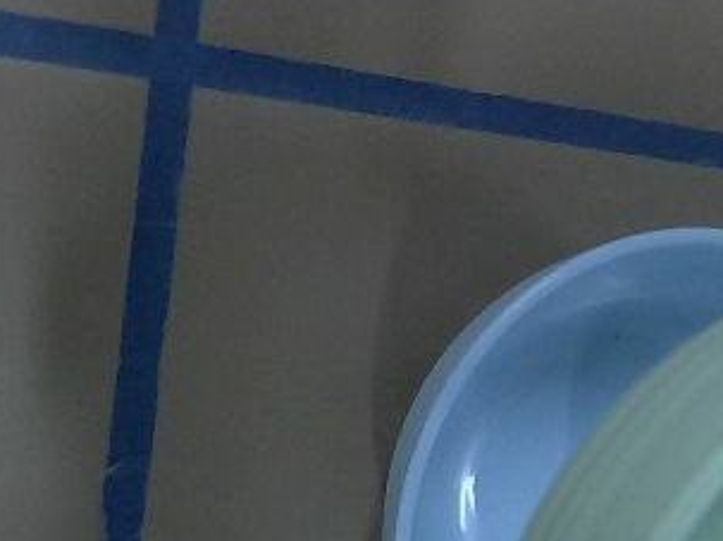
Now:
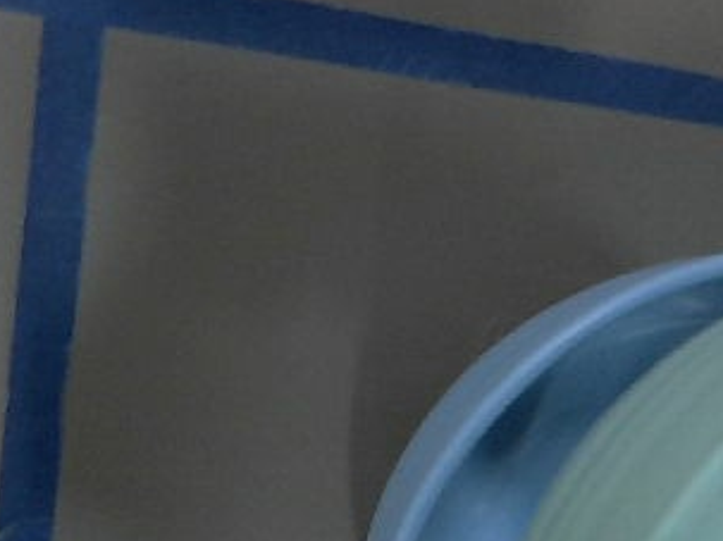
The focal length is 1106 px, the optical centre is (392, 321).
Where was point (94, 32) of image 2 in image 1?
[185, 90]
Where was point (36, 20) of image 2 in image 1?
[145, 82]
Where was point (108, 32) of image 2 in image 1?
[195, 90]
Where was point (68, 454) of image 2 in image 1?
[162, 406]
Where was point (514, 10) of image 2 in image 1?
[488, 71]
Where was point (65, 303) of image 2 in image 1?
[162, 291]
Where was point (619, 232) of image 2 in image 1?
[571, 236]
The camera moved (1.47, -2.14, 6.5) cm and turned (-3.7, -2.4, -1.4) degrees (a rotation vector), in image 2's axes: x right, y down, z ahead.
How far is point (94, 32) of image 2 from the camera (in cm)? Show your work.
Same point in image 1: (185, 90)
Lens distortion: small
Corrected for the turn = (185, 90) rotated by (3.7, 2.4, 1.4) degrees = (236, 12)
Parallax in x = 236 - 94 = 142 px
Pixels from centre = 236 - 392 = -156 px
Depth = (focal length × move right - pixels from centre × move ahead) / parallax = (1106 × 1.47 - (-156) × 6.5) / 142 = (1625.82 - (-1014)) / 142 = 2639.82 / 142 = 18.6 cm
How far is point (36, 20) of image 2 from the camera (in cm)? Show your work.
Same point in image 1: (145, 82)
Lens distortion: small
Corrected for the turn = (145, 82) rotated by (3.7, 2.4, 1.4) degrees = (196, 3)
Parallax in x = 196 - 36 = 160 px
Pixels from centre = 196 - 392 = -196 px
Depth = (focal length × move right - pixels from centre × move ahead) / parallax = (1106 × 1.47 - (-196) × 6.5) / 160 = (1625.82 - (-1274)) / 160 = 2899.82 / 160 = 18.1 cm
